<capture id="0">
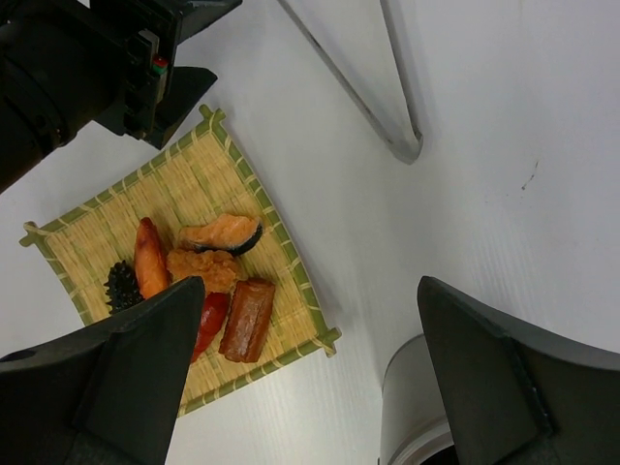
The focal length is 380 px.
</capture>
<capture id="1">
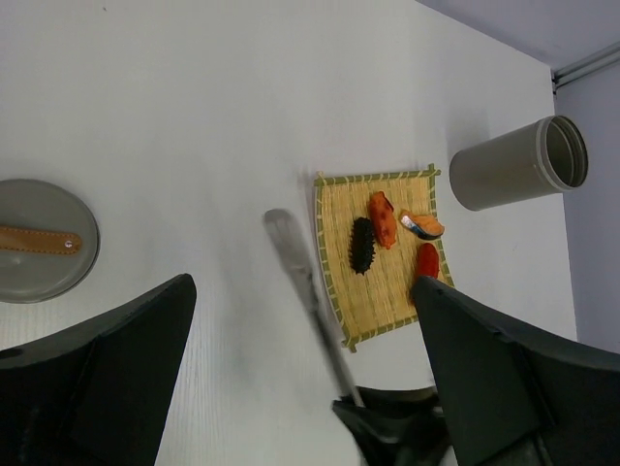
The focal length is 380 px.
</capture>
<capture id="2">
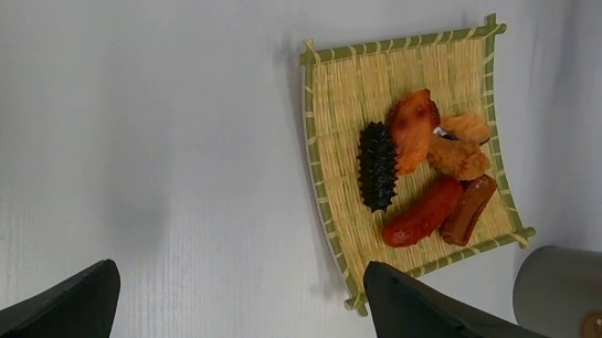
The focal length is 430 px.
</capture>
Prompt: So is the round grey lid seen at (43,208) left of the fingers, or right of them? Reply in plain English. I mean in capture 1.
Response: It's left for the round grey lid seen at (43,208).

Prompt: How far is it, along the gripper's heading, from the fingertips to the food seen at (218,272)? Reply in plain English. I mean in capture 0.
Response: 86 millimetres or so.

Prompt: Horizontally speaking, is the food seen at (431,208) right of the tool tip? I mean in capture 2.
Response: yes

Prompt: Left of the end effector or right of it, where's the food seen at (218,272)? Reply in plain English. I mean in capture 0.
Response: Pretty sure it's left.

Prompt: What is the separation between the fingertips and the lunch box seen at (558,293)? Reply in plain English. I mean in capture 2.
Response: roughly 404 millimetres

